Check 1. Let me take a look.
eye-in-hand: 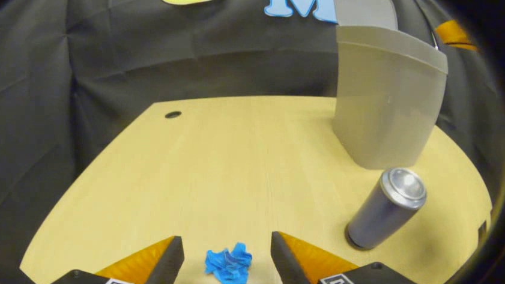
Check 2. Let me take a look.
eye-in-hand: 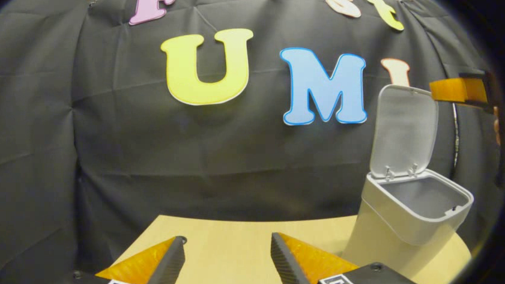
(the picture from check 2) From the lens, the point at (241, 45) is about 60 cm away.
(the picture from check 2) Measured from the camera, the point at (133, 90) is 61 cm away.
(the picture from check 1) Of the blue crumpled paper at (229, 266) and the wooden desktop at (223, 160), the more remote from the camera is the wooden desktop.
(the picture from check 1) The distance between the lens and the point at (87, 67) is 59 cm.
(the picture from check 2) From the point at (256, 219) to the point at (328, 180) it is 33 cm.
